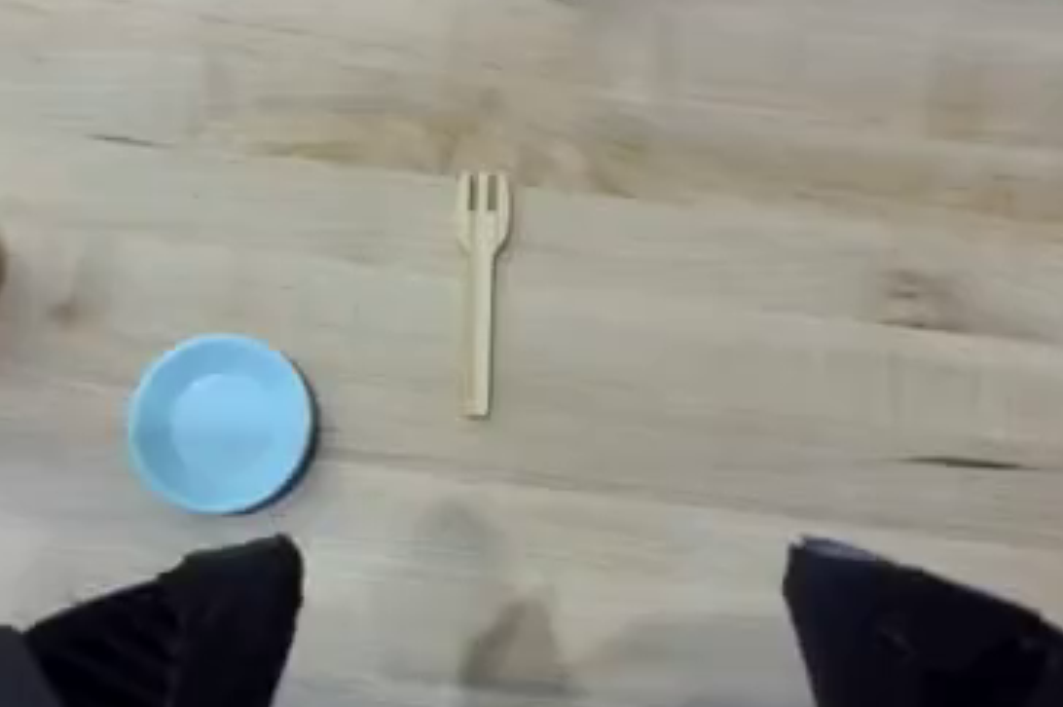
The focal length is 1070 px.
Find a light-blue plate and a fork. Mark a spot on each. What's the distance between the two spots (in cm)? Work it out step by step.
Light-blue plate: at (223, 413), depth: about 46.4 cm
Fork: at (483, 200), depth: about 47.9 cm
Difference in the image plane: about 14.8 cm
Depth difference = 47.9 - 46.4 = 1.5 cm
Total distance = sqrt(difference in the image plane^2 + depth difference^2) = sqrt(14.8^2 + 1.5^2) = 14.9 cm
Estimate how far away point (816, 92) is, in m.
0.49
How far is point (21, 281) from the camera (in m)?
0.48
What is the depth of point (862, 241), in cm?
47.8
